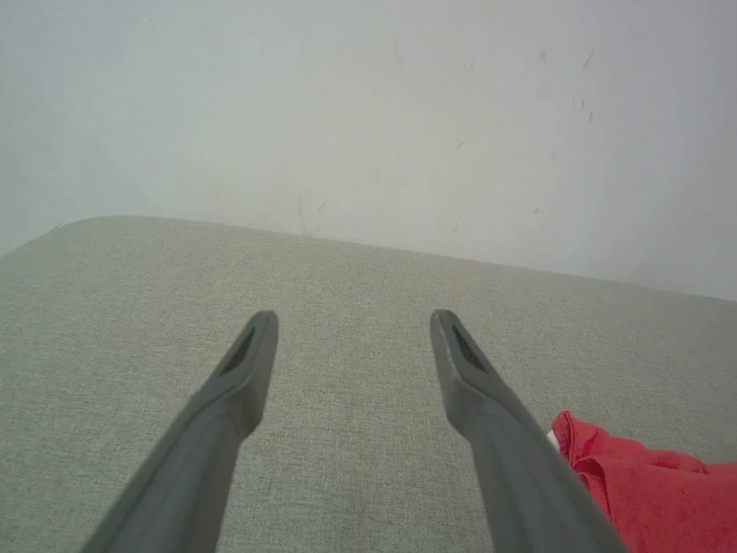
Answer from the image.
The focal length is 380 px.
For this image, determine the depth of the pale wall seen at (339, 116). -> 569 millimeters
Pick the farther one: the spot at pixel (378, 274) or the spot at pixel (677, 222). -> The spot at pixel (677, 222)
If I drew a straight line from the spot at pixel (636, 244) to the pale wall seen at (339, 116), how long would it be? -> 547 millimeters
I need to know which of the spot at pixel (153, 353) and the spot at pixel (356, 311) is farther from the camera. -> The spot at pixel (356, 311)
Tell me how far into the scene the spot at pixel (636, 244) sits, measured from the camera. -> 647 millimeters
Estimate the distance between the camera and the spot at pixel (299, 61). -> 534 millimeters
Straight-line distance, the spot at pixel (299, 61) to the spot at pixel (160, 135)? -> 252 millimeters
